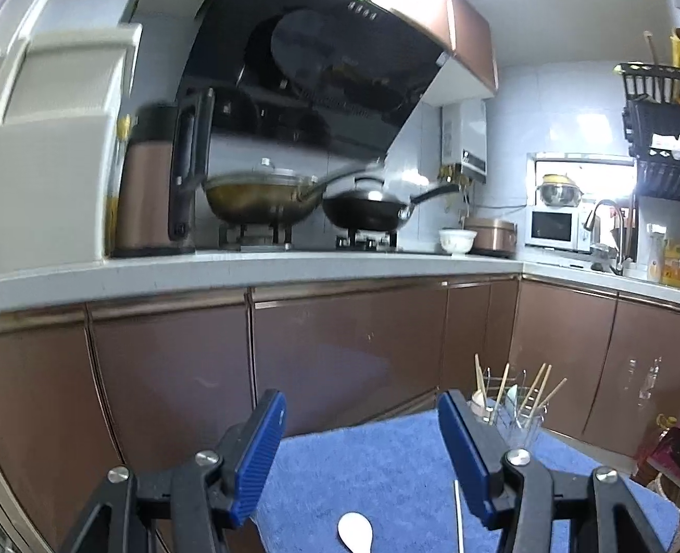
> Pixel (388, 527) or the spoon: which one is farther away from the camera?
pixel (388, 527)
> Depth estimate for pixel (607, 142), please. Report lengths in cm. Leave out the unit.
121.8
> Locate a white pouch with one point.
Not in view.
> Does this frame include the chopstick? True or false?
True.
